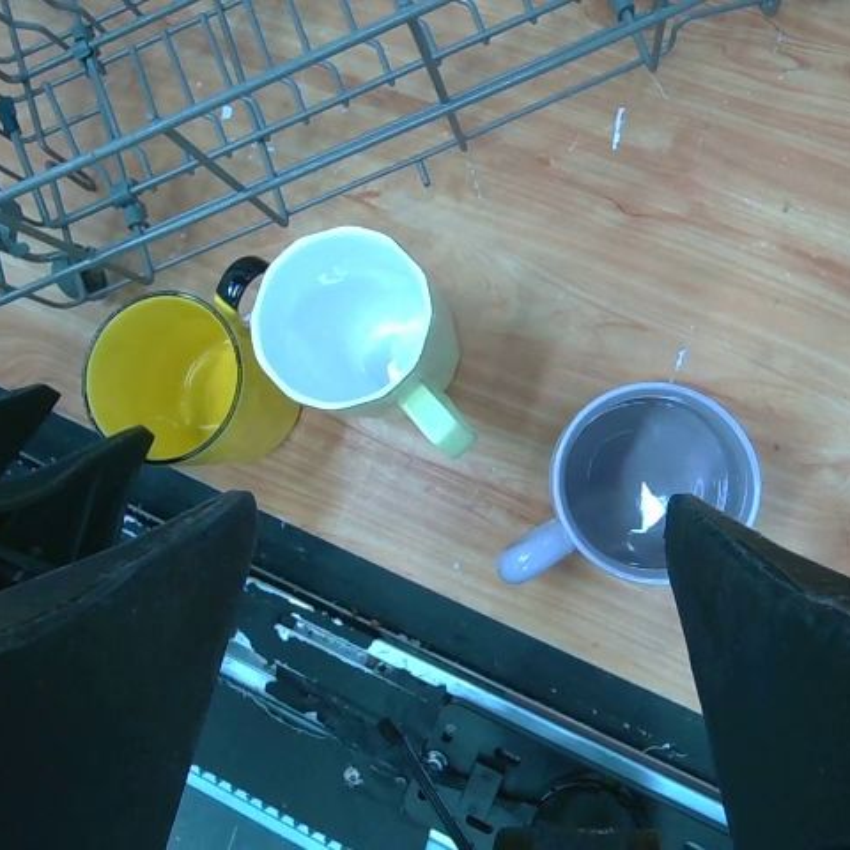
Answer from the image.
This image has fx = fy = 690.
The handle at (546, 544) is the destination. Which way should the cream mug at (353, 326) be pushed: left or right?
right
Compared with the cream mug at (353, 326), is the lavender-grey mug at (647, 443) further right or left in the photo?
right
To reach the cream mug at (353, 326), which vertical direction in the picture must the handle travel?
up
